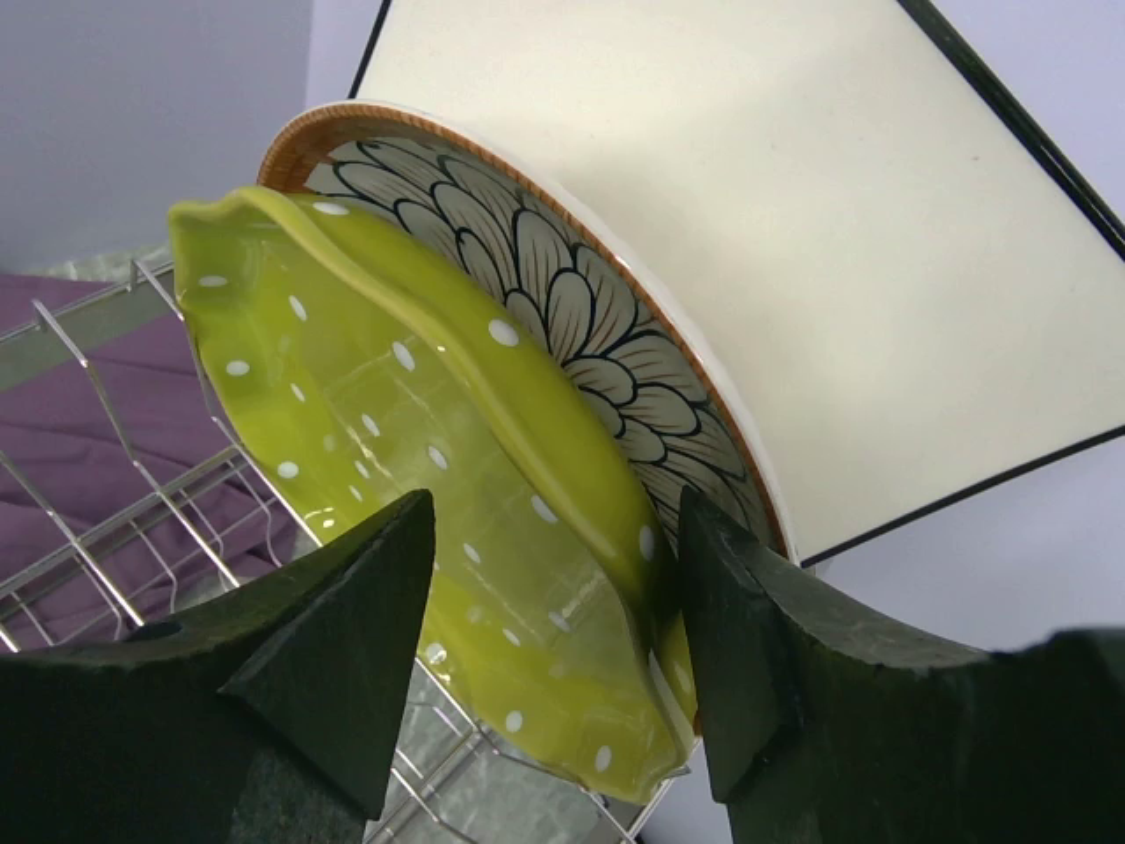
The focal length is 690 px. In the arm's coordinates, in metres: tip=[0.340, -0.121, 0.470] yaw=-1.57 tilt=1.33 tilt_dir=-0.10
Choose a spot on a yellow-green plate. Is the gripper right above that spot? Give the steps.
Yellow-green plate: pixel (373, 378)
Spot straight below the gripper: (551, 504)
Gap right in the image ≈ -0.037 m
Gap up in the image ≈ 0.055 m
Image right, in the arm's axes = (cos(yaw), sin(yaw)) = (cos(-1.57), sin(-1.57)) = (0.001, -1.000)
Image up, in the arm's axes = (-sin(yaw), cos(yaw)) = (1.000, 0.001)
Move = gap right × image right + gap up × image up = -0.037 × (0.001, -1.000) + 0.055 × (1.000, 0.001) = (0.055, 0.037) m
Goal = tip + move = (0.340, -0.121) + (0.055, 0.037) = (0.395, -0.084) m
Distance to move = √(0.055² + 0.037²) = 0.066 m
Lined up (within 0.02 m)? 0.066 ≥ 0.02, so no
